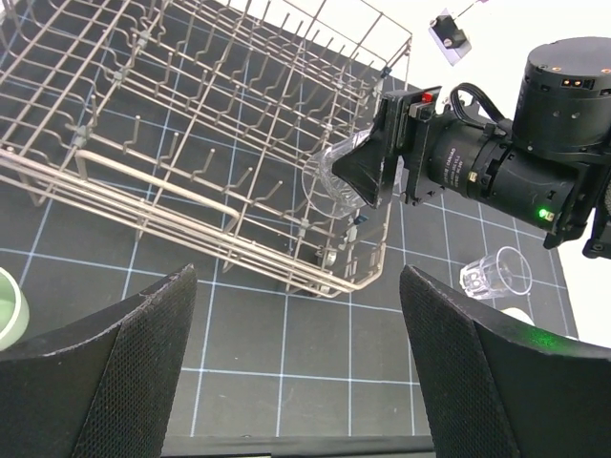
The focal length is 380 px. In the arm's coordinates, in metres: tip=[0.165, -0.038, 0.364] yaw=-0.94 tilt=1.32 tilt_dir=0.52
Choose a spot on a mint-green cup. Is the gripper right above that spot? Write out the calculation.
Mint-green cup: pixel (13, 322)
Where the gripper would land: (178, 357)
Gap right in the picture ≈ -0.150 m
Gap up in the picture ≈ 0.014 m
Picture right, in the arm's axes = (cos(yaw), sin(yaw)) = (cos(-0.94), sin(-0.94)) = (0.590, -0.808)
Picture up, in the arm's axes = (-sin(yaw), cos(yaw)) = (0.808, 0.590)
Move = gap right · picture right + gap up · picture up = -0.150 · (0.590, -0.808) + 0.014 · (0.808, 0.590) = (-0.077, 0.129) m
Goal = tip + move = (0.165, -0.038) + (-0.077, 0.129) = (0.088, 0.091) m
Length of the move = √((-0.077)² + 0.129²) = 0.150 m
Lined up (within 0.02 m)? 0.150 ≥ 0.02, so no
